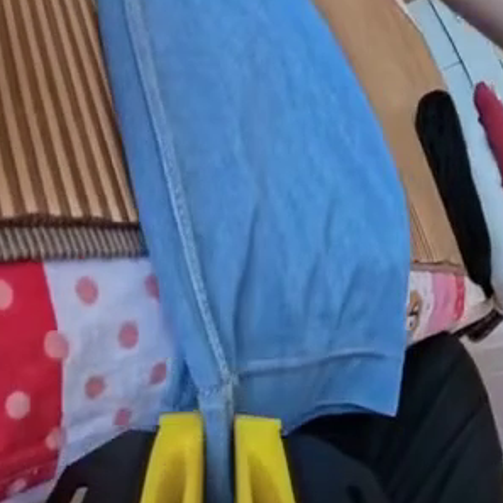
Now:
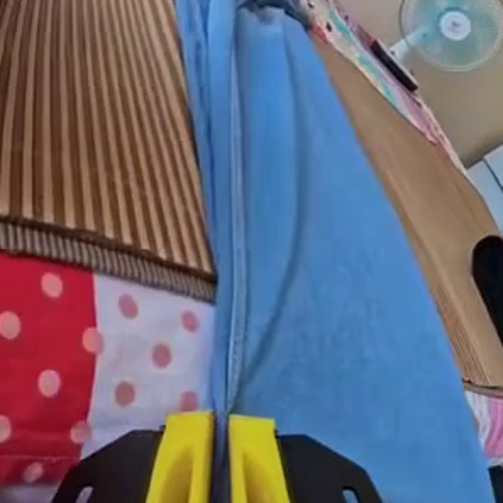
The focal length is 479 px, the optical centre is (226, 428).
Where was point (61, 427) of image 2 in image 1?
[37, 440]
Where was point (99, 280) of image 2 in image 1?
[51, 269]
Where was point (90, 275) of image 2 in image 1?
[40, 267]
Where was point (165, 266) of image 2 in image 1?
[118, 229]
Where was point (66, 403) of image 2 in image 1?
[39, 417]
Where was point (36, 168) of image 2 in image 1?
out of view
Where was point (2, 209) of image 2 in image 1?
out of view
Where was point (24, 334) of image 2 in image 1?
out of view
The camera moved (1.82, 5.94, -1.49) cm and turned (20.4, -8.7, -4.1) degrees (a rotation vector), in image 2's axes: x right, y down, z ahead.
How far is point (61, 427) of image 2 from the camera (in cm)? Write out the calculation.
Match in image 1: (37, 440)
Lens distortion: too large to triangulate
Depth by eye: about 17.8 cm
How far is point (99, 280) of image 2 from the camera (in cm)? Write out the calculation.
Match in image 1: (51, 269)
Lens distortion: too large to triangulate
Depth by eye: about 18.3 cm
